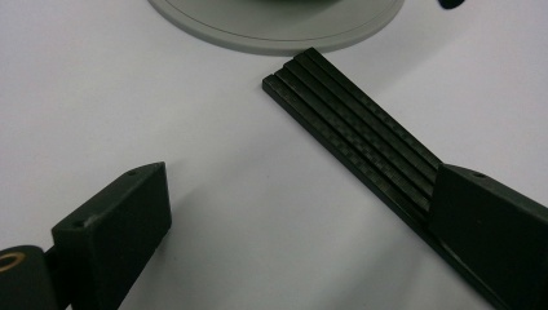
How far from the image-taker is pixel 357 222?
0.10 metres

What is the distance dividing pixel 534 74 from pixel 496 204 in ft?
0.39

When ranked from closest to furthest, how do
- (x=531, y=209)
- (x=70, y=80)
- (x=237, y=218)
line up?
(x=531, y=209) → (x=237, y=218) → (x=70, y=80)

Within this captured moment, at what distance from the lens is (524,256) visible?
0.06 meters

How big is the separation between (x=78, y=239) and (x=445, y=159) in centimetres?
12.6

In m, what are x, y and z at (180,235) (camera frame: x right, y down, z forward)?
(-0.032, 0.028, 0.097)

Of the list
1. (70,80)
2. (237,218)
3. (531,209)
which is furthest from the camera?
(70,80)

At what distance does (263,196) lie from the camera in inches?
4.09

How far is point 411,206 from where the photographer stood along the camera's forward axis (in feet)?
0.34

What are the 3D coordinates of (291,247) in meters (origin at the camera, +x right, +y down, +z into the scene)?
(0.006, 0.032, 0.097)

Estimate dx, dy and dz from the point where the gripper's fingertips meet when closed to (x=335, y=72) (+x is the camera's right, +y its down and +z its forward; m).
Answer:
(0.018, -0.044, 0.012)

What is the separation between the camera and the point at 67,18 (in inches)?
5.40

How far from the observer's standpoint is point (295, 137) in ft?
0.38

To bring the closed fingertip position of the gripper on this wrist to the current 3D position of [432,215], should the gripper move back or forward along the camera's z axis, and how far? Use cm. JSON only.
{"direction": "back", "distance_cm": 2.6}

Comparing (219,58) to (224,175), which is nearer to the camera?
(224,175)

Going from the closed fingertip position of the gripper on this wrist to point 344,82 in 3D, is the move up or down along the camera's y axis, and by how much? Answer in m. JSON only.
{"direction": "up", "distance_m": 0.040}

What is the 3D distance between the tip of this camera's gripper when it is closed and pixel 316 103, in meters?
0.03

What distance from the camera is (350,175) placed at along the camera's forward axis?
110 mm

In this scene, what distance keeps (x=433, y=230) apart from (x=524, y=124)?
0.08 metres

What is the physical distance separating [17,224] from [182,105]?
71 millimetres

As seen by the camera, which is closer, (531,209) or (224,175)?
(531,209)

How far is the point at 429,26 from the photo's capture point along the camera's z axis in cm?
15.0

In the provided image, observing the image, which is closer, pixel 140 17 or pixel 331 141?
pixel 331 141

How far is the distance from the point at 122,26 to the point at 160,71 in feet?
0.12

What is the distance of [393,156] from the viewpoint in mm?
111

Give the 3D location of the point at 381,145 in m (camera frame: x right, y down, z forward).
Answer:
(0.043, -0.004, 0.112)

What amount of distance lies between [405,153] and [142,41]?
0.13 meters
